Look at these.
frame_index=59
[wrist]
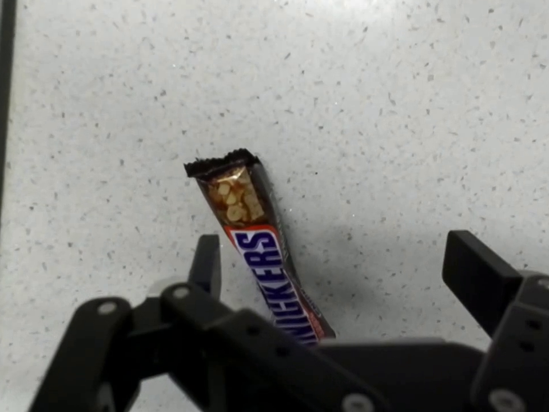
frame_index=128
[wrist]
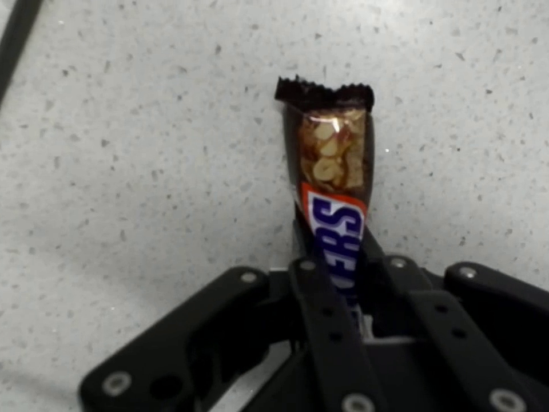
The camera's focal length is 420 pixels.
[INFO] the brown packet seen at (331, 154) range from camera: 0.142 m
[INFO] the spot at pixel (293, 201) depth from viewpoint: 0.168 m
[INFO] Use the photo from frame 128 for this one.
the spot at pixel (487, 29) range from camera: 0.157 m
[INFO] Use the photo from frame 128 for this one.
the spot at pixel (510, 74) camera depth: 0.164 m
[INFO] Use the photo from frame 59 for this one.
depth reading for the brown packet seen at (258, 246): 0.201 m
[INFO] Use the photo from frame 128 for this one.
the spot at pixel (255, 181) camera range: 0.164 m
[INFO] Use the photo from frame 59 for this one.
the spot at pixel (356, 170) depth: 0.224 m
